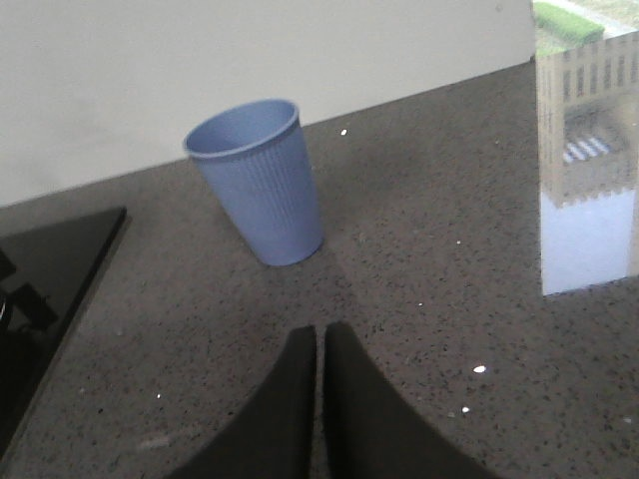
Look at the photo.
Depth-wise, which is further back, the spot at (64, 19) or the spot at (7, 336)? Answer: the spot at (64, 19)
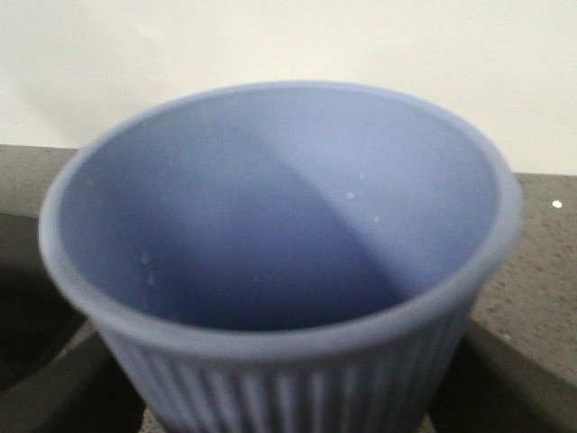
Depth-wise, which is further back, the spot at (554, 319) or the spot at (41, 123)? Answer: the spot at (41, 123)
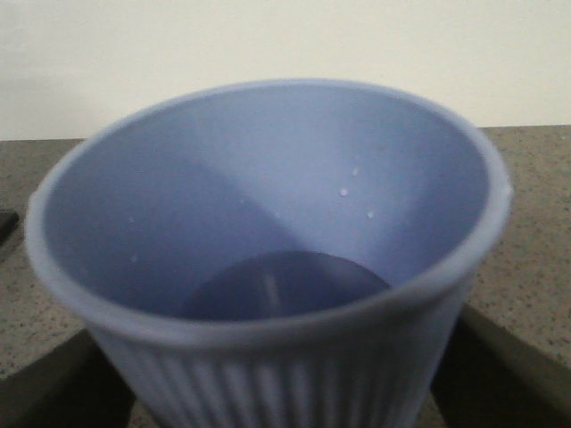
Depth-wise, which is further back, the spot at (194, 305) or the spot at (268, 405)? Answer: the spot at (194, 305)
